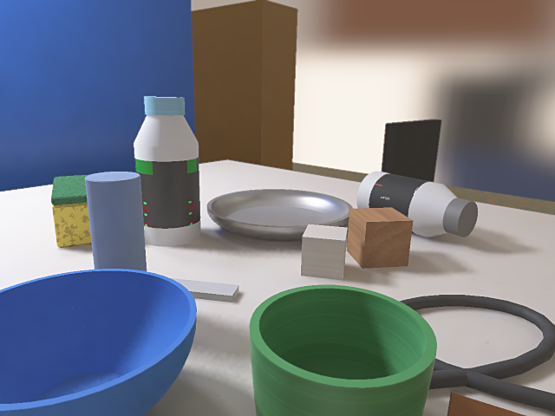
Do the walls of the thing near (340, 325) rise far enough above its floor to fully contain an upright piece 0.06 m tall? no
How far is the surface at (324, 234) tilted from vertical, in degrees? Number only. 89
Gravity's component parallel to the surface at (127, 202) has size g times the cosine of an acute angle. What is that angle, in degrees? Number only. 0
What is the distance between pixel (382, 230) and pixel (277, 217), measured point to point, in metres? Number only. 0.13
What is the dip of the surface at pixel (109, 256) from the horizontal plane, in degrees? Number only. 90
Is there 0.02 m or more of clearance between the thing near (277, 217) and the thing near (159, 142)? no
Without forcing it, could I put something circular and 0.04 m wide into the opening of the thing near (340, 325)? yes
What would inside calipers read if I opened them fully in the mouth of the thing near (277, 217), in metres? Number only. 0.13
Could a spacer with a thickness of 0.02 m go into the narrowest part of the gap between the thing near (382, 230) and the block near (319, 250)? no
